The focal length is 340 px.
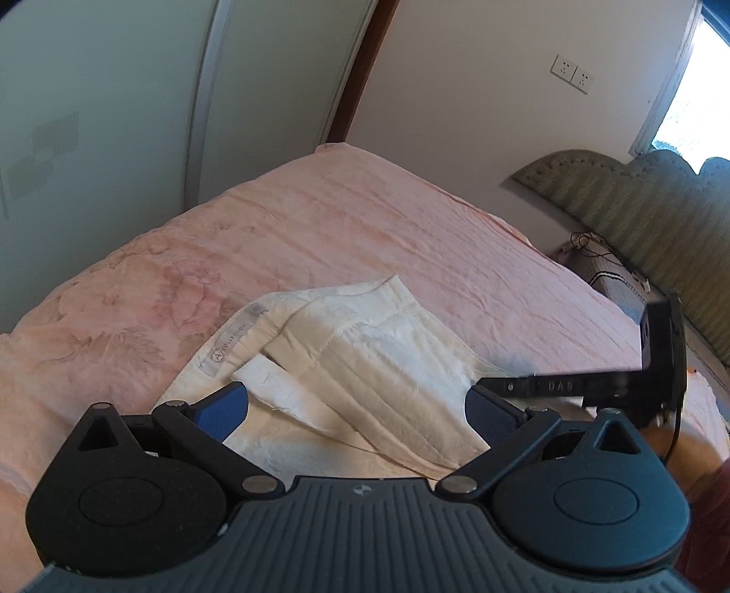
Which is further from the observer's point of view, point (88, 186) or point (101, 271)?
point (88, 186)

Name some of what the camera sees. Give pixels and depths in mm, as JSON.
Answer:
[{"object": "wrinkled pink bedsheet", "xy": [365, 227], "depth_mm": 425}]

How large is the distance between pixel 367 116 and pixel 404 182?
941mm

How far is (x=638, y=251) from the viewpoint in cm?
107.5

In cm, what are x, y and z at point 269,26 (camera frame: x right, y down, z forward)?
(-23.7, -72.2, 63.7)

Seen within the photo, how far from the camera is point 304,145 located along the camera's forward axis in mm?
1221

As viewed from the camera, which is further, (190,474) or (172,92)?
(172,92)

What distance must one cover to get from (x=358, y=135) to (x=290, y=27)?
0.69m

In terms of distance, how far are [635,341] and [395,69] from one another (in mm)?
1281

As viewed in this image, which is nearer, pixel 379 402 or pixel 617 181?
pixel 379 402

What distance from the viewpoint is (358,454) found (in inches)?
8.31

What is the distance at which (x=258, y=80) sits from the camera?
75.4cm

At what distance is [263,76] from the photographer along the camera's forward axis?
0.76 metres

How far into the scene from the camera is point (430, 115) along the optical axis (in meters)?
1.21

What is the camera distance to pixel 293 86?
92.0cm

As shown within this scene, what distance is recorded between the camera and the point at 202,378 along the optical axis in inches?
8.46

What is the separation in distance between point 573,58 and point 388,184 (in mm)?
1096

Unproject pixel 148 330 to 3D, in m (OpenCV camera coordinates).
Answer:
(-0.159, 0.018, 0.220)
